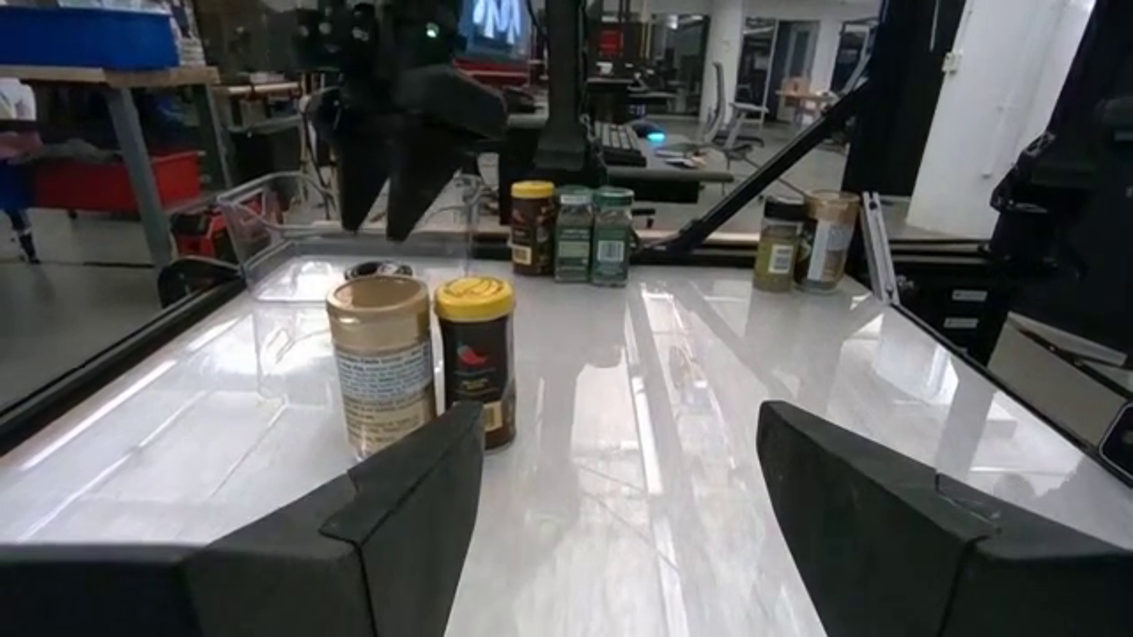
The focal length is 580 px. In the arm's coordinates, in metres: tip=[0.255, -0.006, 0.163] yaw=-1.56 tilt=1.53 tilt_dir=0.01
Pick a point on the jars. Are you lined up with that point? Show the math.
Jars: pixel (478, 368)
Spot straight below the gripper: below the picture
Offset right in the picture ~ -0.064 m
Offset up in the picture ~ 0.223 m
Picture right, in the arm's axes = (cos(yaw), sin(yaw)) = (cos(-1.56), sin(-1.56)) = (0.011, -1.000)
Picture up, in the arm's axes = (-sin(yaw), cos(yaw)) = (1.000, 0.011)
Move = offset right * picture right + offset up * picture up = -0.064 * (0.011, -1.000) + 0.223 * (1.000, 0.011) = (0.222, 0.066) m
Goal = tip + move = (0.255, -0.006) + (0.222, 0.066) = (0.477, 0.060) m
Distance to move = sqrt(0.222**2 + 0.066**2) = 0.232 m
Lined up (within 0.02 m)? 0.232 >= 0.02, so no
